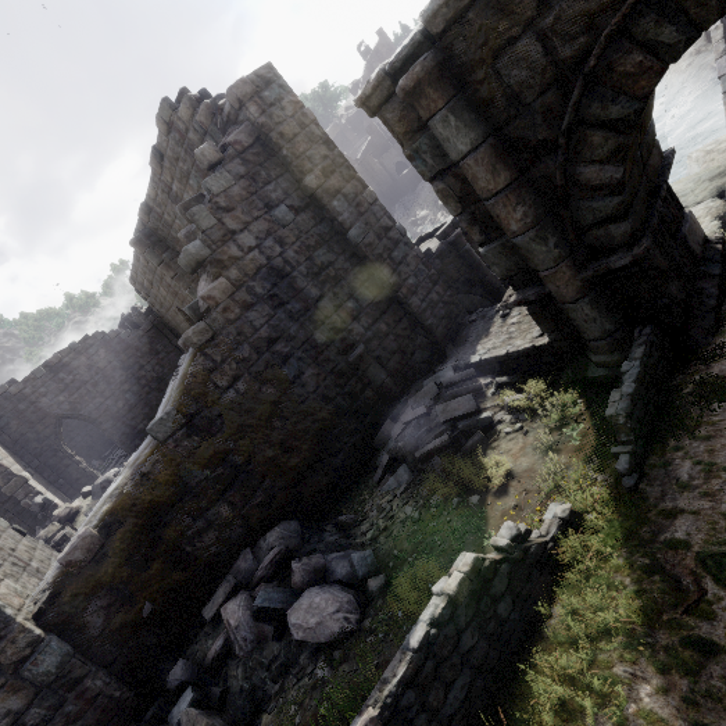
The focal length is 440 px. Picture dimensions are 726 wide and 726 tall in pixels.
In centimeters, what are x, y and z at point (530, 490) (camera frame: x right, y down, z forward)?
(228, 171, 595)

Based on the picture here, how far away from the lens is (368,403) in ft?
32.4

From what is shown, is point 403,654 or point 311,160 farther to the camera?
point 311,160

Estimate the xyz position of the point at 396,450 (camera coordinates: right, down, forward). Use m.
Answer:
(0.68, 1.70, 8.80)

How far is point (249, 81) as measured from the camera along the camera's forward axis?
902 cm

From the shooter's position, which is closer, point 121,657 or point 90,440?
point 121,657

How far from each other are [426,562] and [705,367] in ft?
14.4

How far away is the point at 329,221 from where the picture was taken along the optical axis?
9.95 m

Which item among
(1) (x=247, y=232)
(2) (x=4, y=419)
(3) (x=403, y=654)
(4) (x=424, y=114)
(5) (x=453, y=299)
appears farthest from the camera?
(2) (x=4, y=419)

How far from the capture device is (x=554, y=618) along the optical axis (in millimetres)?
3924

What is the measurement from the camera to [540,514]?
5.37 m

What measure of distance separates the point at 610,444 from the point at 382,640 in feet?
11.9

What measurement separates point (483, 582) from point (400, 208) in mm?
45531

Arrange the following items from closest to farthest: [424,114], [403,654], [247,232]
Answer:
[403,654]
[424,114]
[247,232]

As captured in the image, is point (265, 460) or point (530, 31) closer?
point (530, 31)

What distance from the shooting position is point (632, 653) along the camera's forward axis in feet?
11.0

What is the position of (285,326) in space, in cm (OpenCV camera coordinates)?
(-157, -76, 919)

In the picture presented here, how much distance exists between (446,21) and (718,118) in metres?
21.5

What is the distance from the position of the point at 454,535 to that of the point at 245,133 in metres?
8.54

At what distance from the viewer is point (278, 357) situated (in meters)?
9.02

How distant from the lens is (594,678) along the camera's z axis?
329cm

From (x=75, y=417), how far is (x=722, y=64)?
30.5 meters

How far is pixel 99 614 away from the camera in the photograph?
7067mm
